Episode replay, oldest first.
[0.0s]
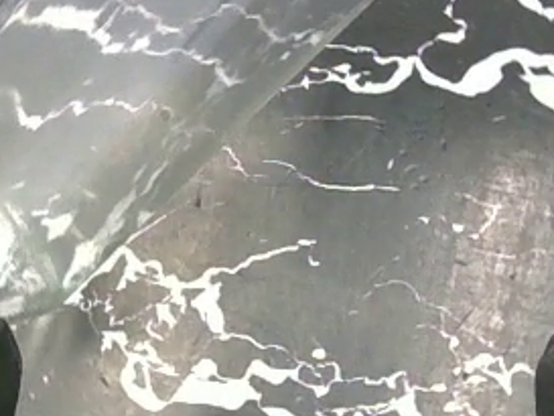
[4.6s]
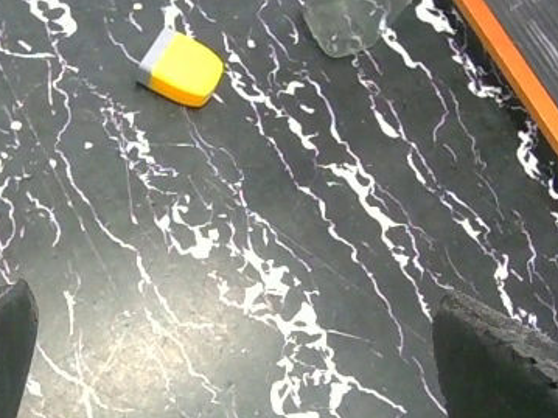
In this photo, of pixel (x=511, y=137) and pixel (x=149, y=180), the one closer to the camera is pixel (x=149, y=180).
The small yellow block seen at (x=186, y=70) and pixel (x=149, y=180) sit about 8.3 centimeters from each other.
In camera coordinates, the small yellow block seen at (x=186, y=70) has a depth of 47.1 centimeters.
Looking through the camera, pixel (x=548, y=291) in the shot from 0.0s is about 33.9 centimeters away.
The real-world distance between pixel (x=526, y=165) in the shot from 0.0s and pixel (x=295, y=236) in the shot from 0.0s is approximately 9.7 centimeters.
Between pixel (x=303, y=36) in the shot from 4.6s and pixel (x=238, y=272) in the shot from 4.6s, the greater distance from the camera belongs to pixel (x=303, y=36) in the shot from 4.6s.
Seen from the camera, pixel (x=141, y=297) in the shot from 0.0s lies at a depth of 33.6 centimeters.
